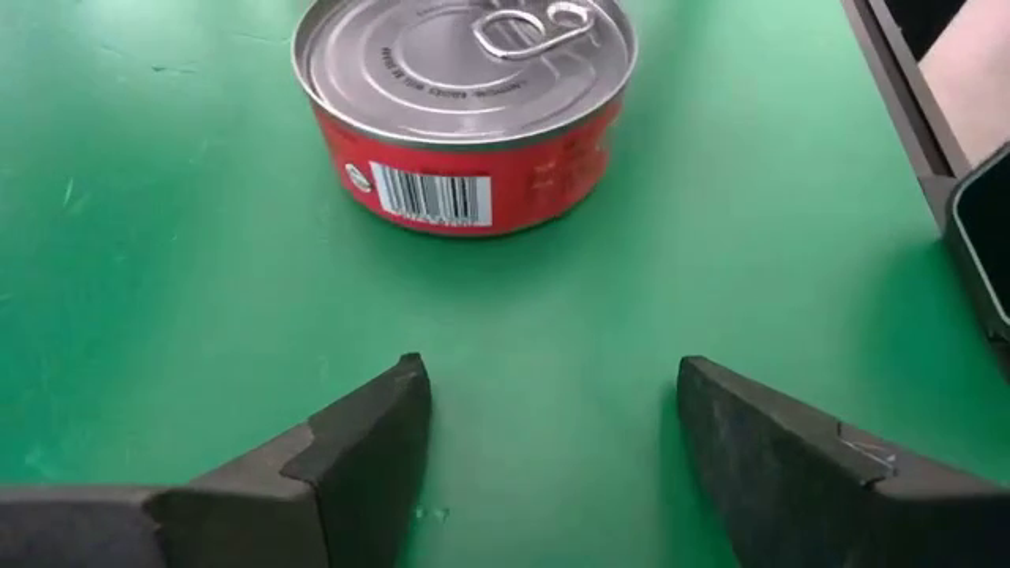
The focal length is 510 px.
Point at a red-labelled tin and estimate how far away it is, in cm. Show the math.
Location: (464, 89)
Edges: (317, 118), (614, 118)
Size in pixels = 614 - 317 = 297 px
True size: about 6.8 cm
Depth = focal length * true size / size in pixels = 510 * 6.8 / 297 = 11.7 cm
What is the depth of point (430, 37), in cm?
12.3
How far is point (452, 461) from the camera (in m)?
0.10
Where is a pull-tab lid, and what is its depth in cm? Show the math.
Location: (439, 71)
Edges: (299, 72), (628, 72)
Size in pixels = 628 - 299 = 329 px
True size: about 7.6 cm
Depth = focal length * true size / size in pixels = 510 * 7.6 / 329 = 11.8 cm
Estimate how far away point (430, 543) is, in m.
0.10
